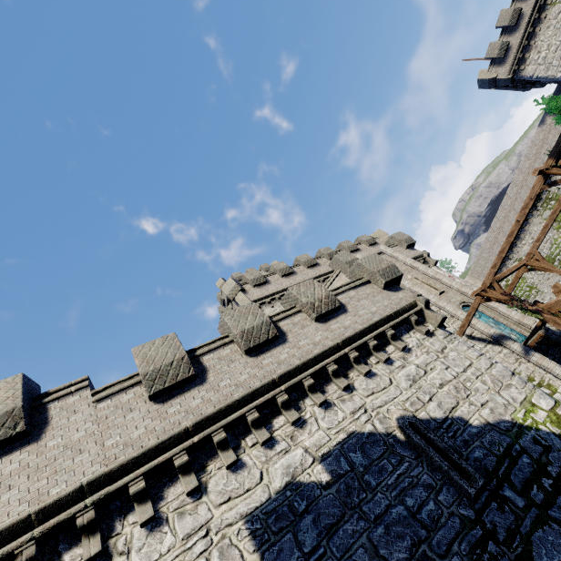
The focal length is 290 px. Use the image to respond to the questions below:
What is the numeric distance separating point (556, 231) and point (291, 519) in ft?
141

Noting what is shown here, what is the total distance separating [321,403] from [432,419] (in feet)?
10.7

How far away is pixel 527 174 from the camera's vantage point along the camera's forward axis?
33.5 metres

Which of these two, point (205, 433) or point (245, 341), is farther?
point (245, 341)

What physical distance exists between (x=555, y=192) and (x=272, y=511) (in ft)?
142

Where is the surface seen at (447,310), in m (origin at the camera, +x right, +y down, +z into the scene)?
(10.79, 1.91, 18.66)

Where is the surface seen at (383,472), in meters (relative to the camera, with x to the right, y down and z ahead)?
(2.62, 4.84, 7.37)

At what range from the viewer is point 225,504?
6.71 m

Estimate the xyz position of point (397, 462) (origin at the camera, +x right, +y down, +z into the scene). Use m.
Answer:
(3.04, 4.72, 7.57)

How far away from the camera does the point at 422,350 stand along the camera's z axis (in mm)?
10791

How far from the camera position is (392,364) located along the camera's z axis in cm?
1018

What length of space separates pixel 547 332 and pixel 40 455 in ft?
77.9

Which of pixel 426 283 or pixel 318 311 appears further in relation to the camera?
pixel 426 283

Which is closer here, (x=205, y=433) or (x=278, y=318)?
(x=205, y=433)

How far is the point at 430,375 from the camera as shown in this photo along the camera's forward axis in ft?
32.3

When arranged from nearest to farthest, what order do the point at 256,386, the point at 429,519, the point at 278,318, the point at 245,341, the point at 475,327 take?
the point at 429,519 < the point at 256,386 < the point at 245,341 < the point at 278,318 < the point at 475,327

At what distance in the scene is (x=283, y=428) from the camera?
8202 millimetres

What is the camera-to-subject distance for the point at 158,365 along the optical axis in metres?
8.59

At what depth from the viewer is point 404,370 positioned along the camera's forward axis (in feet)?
32.8

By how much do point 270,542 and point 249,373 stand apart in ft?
13.0

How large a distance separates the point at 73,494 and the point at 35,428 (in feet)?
7.35

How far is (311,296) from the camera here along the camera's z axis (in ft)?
38.0

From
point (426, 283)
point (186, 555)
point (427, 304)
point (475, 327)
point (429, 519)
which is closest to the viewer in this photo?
point (186, 555)
